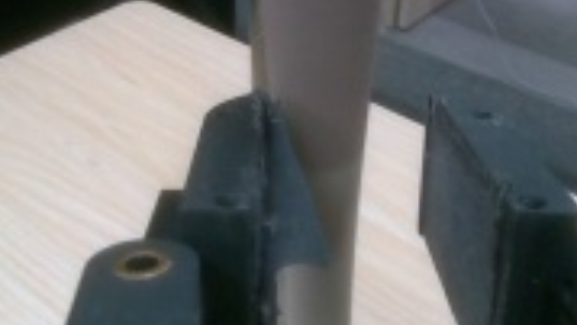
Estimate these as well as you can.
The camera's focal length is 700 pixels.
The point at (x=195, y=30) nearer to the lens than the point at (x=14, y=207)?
No
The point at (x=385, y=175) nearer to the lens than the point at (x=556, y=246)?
No
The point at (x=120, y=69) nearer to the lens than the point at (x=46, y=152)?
No
